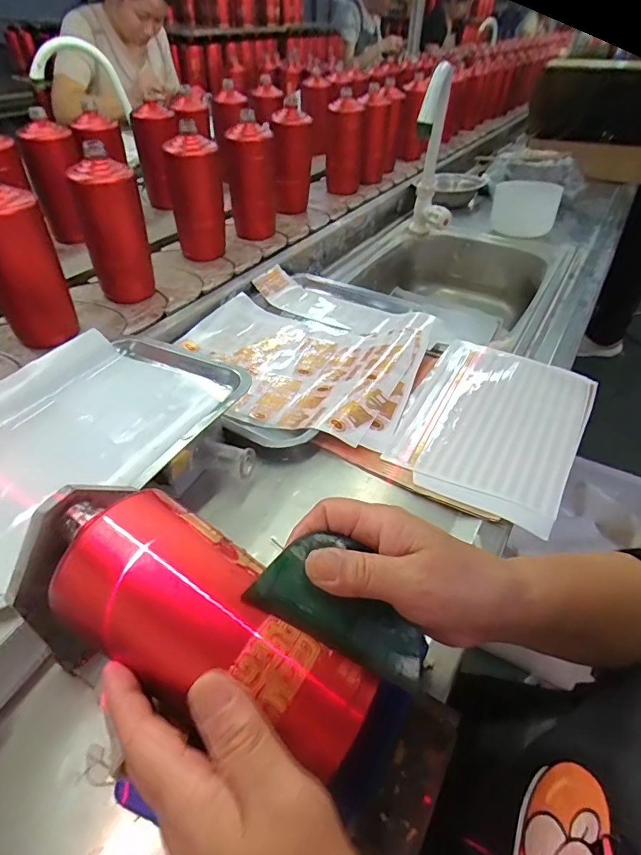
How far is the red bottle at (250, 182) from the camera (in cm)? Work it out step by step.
Edges: (246, 107), (254, 241)
Real span ~ 23.2 cm
Apparent span = sqrt((254 - 246)**2 + (241 - 107)**2) = 134 px
Focal length ~ 470 px
Distance = focal length * real span / apparent span = 470 * 23.2 / 134 = 81.4 cm
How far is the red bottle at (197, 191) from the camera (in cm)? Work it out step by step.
Edges: (186, 119), (205, 261)
Real span ~ 23.0 cm
Apparent span = sqrt((205 - 186)**2 + (261 - 119)**2) = 143 px
Distance = focal length * real span / apparent span = 470 * 23.0 / 143 = 75.6 cm
